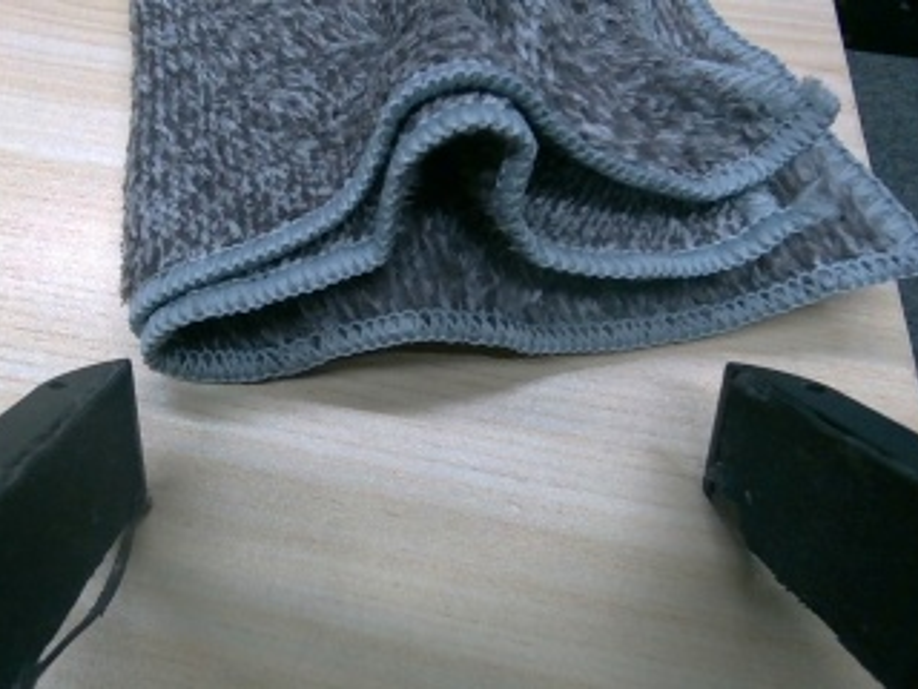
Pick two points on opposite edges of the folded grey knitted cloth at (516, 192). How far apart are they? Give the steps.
Actual size ≈ 13.4 cm
Endpoints: (124, 192), (887, 192)
Size in the image = 887 − 124 = 763 px
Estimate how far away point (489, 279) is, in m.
0.10
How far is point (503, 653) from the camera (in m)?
0.09
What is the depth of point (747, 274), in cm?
10.6
